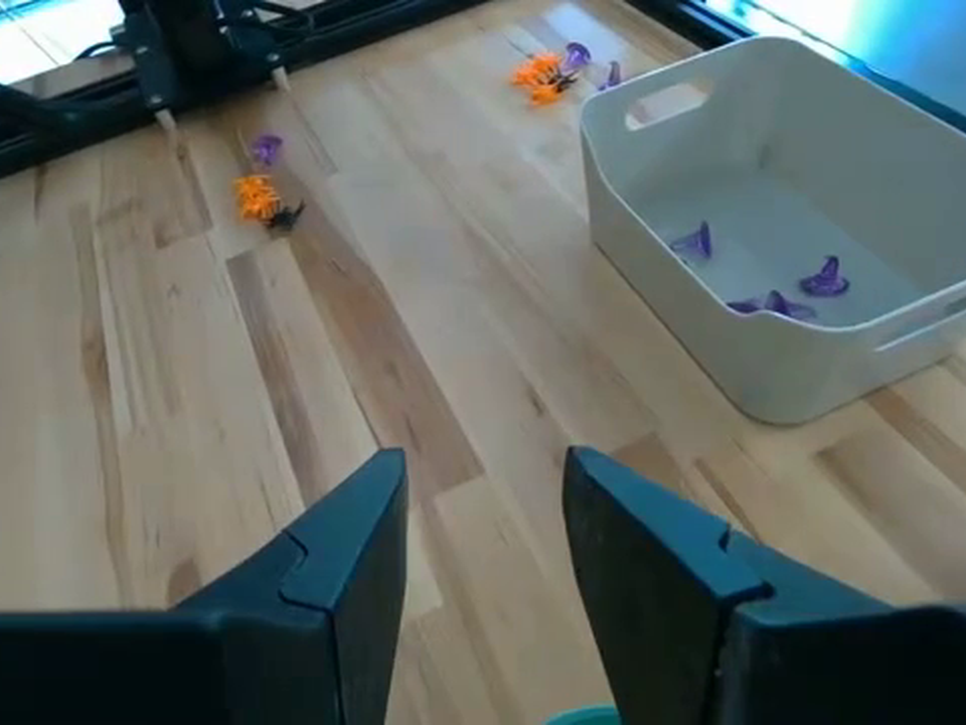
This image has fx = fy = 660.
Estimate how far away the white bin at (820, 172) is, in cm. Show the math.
True size ≈ 20.3 cm
Opposite edges: (689, 58), (947, 354)
Size in pixels = √((947 − 689)² + (354 − 58)²) = 393 px
Depth = focal length × true size ÷ size in pixels = 660 × 20.3 ÷ 393 = 34.1 cm
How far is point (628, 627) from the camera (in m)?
0.08
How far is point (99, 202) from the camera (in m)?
0.52
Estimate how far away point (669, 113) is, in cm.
40.4
